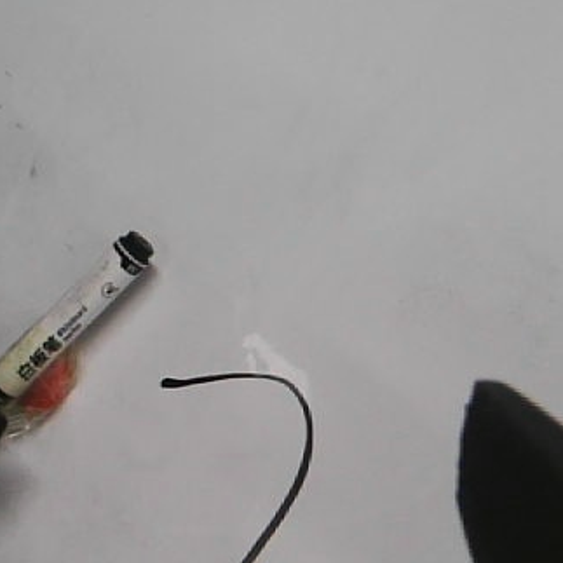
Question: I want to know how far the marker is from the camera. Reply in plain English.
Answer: That's 328 millimeters.

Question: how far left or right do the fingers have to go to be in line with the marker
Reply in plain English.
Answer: Should be 66 millimeters left.

